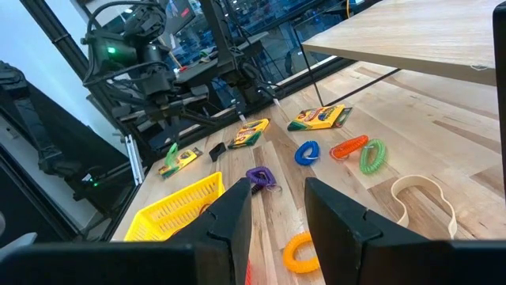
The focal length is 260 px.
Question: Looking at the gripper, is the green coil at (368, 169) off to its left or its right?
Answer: From what I can see, right.

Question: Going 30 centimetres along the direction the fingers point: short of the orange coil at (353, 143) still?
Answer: No.

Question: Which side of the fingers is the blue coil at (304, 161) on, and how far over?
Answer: Looks like 5.8 centimetres right.

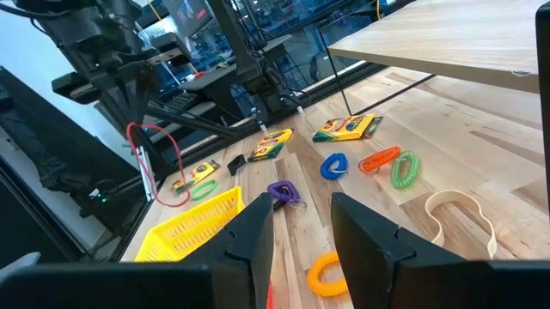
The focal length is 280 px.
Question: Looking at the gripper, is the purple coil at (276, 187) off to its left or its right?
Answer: From what I can see, left.

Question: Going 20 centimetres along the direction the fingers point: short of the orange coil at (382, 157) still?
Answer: Yes.

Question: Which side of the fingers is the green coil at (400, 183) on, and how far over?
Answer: Looks like 12.7 centimetres right.

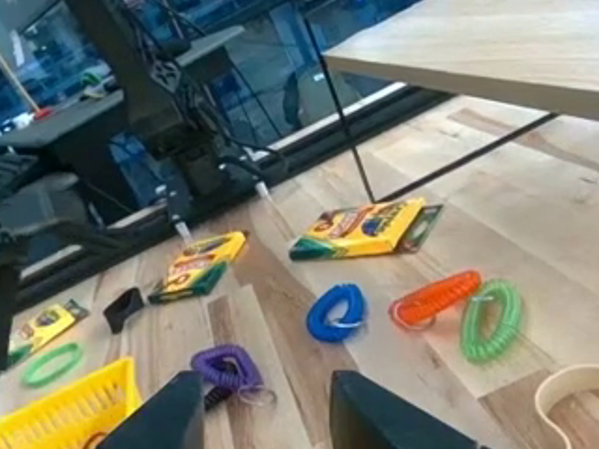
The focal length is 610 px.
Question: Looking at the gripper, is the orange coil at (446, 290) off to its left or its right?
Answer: From what I can see, right.

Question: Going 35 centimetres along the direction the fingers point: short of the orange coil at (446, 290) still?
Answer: No.

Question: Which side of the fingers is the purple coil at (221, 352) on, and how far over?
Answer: Looks like 1.4 centimetres left.

